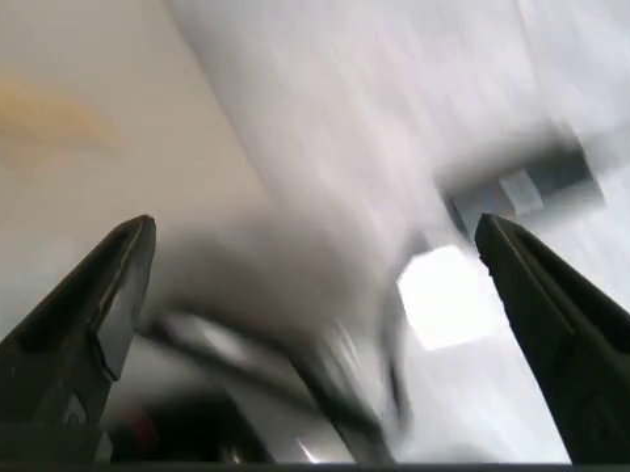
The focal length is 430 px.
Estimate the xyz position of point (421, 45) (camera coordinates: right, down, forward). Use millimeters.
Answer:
(175, -315, 715)

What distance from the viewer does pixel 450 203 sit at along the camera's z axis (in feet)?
2.401

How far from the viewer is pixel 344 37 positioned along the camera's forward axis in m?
0.716

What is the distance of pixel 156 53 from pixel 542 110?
0.642m

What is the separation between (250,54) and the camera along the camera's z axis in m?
0.715

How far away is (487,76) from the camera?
0.723 m

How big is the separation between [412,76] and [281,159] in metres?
0.258

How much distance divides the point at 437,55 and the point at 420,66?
0.103 ft

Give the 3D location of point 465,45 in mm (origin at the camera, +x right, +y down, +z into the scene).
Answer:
(244, -312, 713)

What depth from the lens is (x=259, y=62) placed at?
28.31 inches

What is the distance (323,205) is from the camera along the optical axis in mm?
728

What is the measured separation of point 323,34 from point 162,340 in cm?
54.4

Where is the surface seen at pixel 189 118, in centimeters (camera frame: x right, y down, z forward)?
(-21.9, -20.4, 73.2)

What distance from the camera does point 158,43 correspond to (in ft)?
2.335

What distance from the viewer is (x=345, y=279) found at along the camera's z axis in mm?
751

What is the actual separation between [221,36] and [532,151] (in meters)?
0.544

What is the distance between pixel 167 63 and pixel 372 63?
0.348 m

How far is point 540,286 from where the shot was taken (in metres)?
0.101
